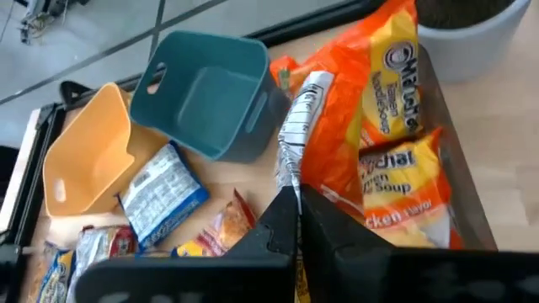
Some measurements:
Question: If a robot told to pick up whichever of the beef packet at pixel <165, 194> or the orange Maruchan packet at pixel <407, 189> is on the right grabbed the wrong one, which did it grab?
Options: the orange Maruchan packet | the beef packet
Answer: the beef packet

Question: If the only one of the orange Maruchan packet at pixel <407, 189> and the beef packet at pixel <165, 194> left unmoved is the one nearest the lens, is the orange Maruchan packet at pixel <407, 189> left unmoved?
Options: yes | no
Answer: yes

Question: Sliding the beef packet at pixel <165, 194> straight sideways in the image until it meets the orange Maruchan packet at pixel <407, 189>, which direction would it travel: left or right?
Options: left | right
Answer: right

